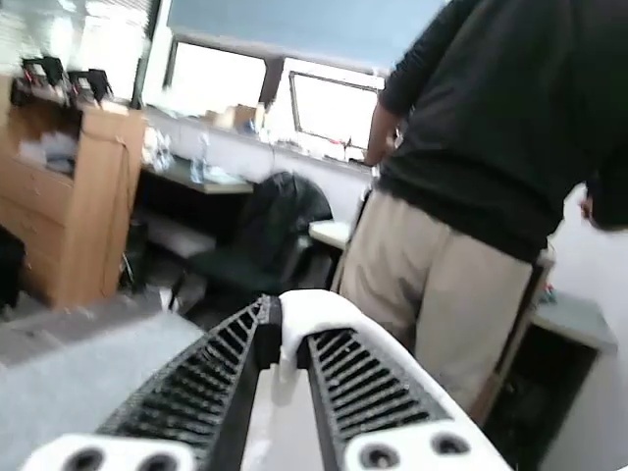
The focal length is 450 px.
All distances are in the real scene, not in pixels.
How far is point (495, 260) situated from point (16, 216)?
1840mm

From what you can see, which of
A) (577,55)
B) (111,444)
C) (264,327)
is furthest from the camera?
(577,55)

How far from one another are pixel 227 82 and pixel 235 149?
1.442 ft

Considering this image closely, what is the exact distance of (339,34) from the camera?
2.01 metres

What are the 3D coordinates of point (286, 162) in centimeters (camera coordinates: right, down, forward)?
(-7.5, -32.7, 211.4)

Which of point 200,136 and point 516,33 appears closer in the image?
point 516,33

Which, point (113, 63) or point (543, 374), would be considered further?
point (113, 63)

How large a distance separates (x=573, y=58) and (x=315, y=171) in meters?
1.48

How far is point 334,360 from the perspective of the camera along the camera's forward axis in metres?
0.10

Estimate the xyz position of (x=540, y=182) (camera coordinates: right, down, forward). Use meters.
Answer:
(0.349, -0.072, 0.656)

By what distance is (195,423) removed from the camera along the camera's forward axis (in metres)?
0.08

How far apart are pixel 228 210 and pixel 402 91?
4.804 ft

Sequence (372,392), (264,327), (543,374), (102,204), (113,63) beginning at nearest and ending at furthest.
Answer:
(372,392)
(264,327)
(543,374)
(102,204)
(113,63)

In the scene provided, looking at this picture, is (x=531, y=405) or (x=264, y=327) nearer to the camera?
(x=264, y=327)

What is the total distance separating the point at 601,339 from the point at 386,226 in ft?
2.72

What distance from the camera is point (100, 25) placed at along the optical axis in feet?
6.70

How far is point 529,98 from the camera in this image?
2.073 ft

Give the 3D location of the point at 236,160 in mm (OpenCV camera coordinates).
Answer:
(-334, -364, 2289)

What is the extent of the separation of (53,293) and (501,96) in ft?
5.80

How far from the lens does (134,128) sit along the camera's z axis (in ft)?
5.79

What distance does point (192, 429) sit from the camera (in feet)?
0.27

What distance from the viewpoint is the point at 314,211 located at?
1871mm

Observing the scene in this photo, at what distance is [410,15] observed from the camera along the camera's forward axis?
185.6 cm
